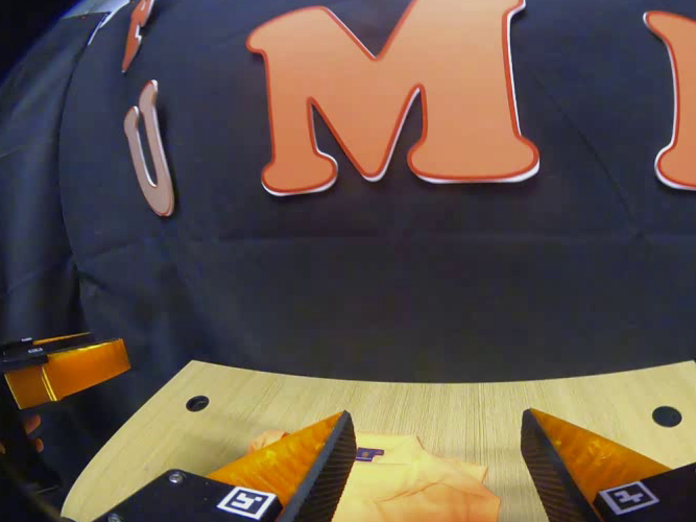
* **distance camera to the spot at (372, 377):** 55.0 centimeters
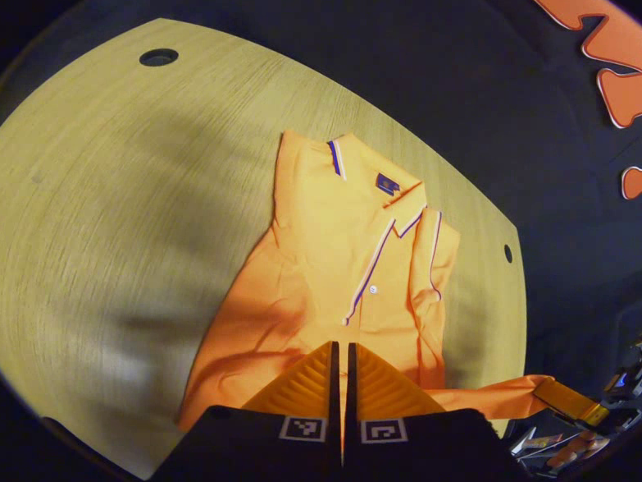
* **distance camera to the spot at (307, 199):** 25.8 centimeters
